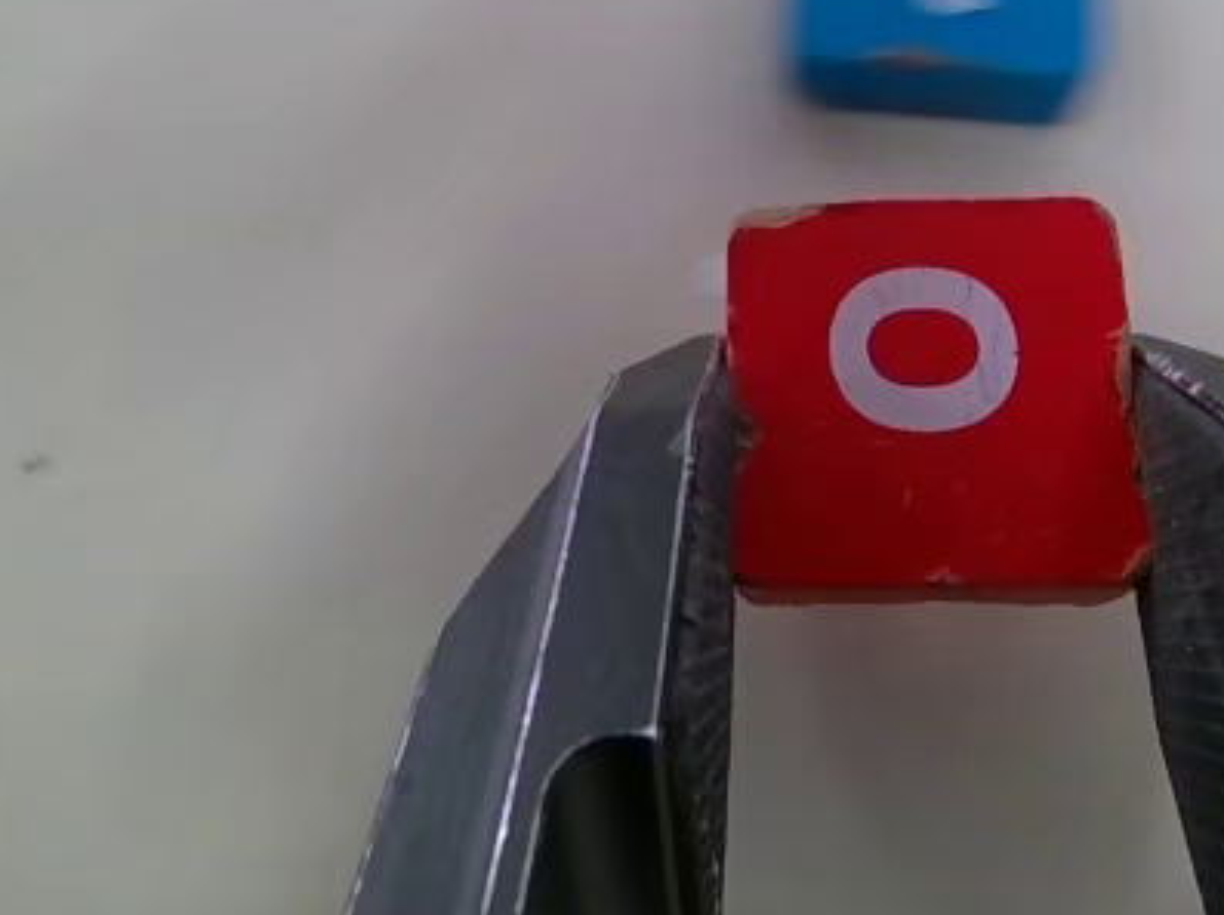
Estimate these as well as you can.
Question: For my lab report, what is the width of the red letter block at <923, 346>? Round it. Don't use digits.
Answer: Three centimetres

